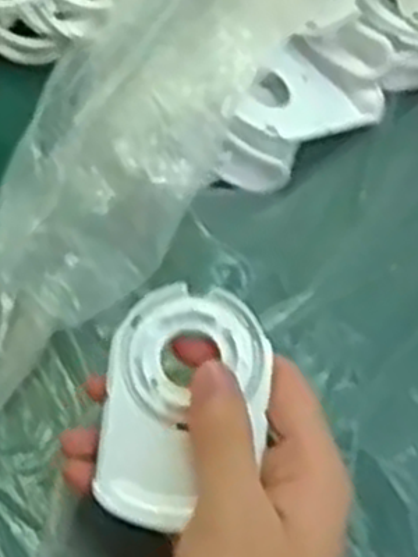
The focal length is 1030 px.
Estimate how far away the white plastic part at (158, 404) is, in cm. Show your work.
Endpoints: (179, 283), (179, 533)
Physical size: about 8.8 cm
Apparent size = 533 - 283 = 250 px
Distance from the camera = focal length * physical size / apparent size = 1030 * 8.8 / 250 = 36.3 cm
